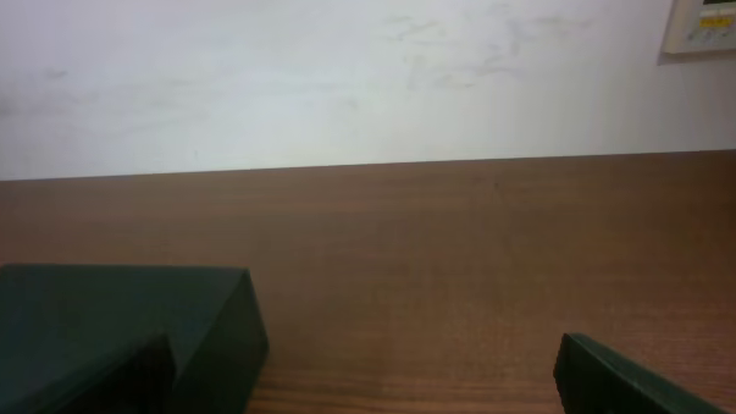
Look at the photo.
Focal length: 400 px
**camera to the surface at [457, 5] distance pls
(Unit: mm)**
517 millimeters or so.

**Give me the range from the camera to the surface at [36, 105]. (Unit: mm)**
629 millimeters or so.

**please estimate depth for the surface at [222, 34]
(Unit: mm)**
Depth: 557 millimeters.

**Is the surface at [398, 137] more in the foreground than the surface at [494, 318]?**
no

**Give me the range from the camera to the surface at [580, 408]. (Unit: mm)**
It's roughly 85 millimeters from the lens.

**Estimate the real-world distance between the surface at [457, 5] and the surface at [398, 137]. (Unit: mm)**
roughly 196 millimeters

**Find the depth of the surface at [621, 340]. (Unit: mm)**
The camera is 297 millimeters from the surface at [621, 340].

